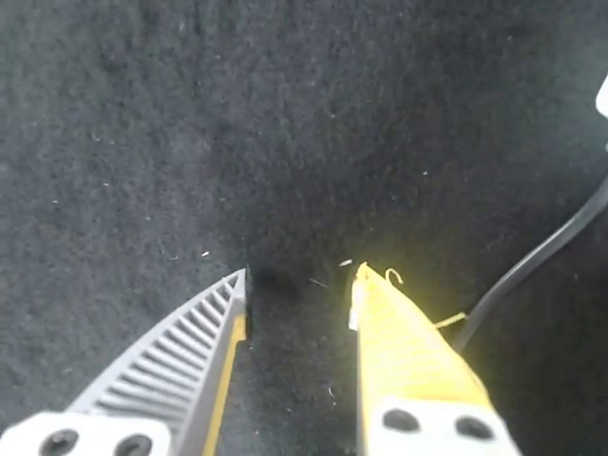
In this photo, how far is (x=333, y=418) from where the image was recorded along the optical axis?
0.134 metres

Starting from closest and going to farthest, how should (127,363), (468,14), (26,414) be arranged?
(127,363) → (468,14) → (26,414)

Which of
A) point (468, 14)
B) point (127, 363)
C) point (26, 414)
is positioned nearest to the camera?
point (127, 363)

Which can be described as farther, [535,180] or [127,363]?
[535,180]

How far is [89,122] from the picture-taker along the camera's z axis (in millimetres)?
120

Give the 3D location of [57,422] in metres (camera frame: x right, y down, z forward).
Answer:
(-0.039, 0.033, 0.071)

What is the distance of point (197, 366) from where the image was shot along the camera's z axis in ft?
0.296

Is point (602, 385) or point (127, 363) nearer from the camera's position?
point (127, 363)

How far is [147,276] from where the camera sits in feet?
0.418

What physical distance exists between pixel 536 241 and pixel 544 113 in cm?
3.6

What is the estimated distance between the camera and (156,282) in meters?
0.128

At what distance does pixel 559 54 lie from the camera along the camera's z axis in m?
0.116

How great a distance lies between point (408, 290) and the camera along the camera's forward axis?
0.417 feet

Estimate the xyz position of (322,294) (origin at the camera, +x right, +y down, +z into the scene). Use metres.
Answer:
(0.009, 0.021, 0.127)

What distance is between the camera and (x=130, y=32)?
0.116m

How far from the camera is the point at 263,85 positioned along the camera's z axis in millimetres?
118

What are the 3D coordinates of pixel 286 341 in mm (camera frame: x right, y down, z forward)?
(-2, 36, 130)

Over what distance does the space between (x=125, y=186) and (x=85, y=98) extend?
0.026m

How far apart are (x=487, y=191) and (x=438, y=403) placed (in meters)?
0.068

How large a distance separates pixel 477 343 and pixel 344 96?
0.272 feet

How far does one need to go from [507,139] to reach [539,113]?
0.41 inches

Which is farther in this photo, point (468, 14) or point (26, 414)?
point (26, 414)
